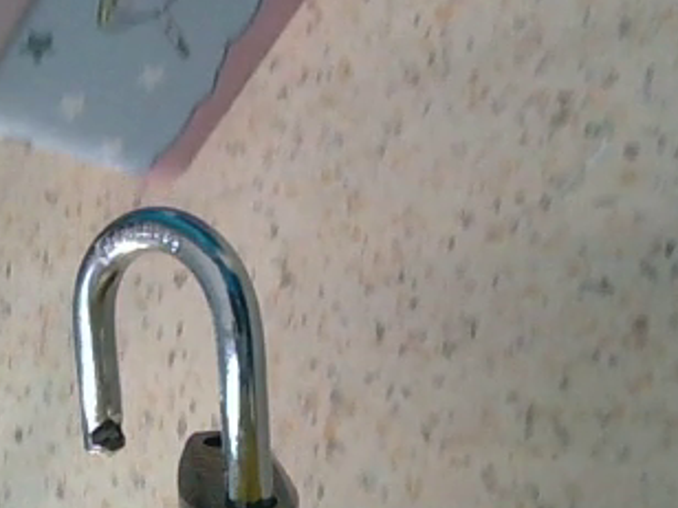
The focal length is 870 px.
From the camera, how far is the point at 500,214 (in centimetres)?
15.7

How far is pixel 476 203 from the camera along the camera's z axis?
0.526ft

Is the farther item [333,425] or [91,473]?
[91,473]

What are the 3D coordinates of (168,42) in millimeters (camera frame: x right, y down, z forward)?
(-36, -44, 178)

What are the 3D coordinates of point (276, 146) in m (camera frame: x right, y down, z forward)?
(-0.014, -0.024, 0.191)

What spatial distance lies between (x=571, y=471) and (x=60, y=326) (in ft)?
0.455

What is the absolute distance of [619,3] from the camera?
5.97 inches

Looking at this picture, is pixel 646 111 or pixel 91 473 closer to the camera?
pixel 646 111

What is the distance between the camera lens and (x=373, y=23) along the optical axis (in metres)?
0.181

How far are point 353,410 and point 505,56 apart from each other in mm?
72

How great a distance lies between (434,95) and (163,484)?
104 millimetres

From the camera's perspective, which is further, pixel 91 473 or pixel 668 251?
pixel 91 473

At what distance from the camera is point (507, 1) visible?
0.164 meters

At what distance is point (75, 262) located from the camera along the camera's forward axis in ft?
0.736

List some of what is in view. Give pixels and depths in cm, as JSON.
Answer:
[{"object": "speckled table", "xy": [643, 168], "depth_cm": 14.4}, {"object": "pale blue tin", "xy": [93, 14], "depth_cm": 16.2}, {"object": "padlock", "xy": [241, 388], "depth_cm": 8.8}]

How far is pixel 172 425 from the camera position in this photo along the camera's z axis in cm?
19.4

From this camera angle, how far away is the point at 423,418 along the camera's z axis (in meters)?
0.158

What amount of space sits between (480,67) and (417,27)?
0.018 meters
